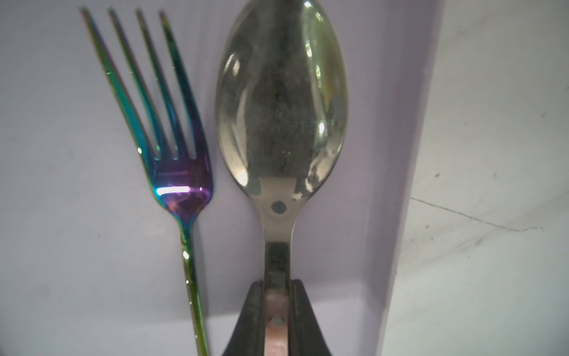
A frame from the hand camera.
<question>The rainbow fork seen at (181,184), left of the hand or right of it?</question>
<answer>Left, judging by the image.</answer>
